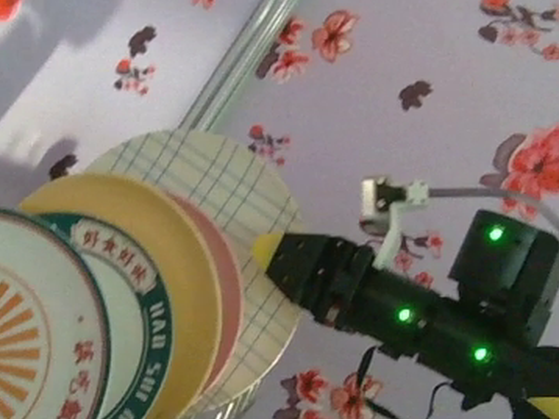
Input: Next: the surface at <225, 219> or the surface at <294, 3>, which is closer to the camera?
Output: The closer one is the surface at <225, 219>.
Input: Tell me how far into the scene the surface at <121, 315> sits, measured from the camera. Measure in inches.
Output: Around 16.6 in.
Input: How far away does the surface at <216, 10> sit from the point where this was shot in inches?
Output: 30.1 in, roughly.
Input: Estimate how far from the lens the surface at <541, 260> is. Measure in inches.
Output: 17.3 in from the camera.
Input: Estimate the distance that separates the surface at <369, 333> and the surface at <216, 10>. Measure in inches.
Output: It's about 18.7 in.
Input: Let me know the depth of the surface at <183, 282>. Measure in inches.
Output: About 16.5 in.
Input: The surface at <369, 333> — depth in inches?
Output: I'd say 18.7 in.
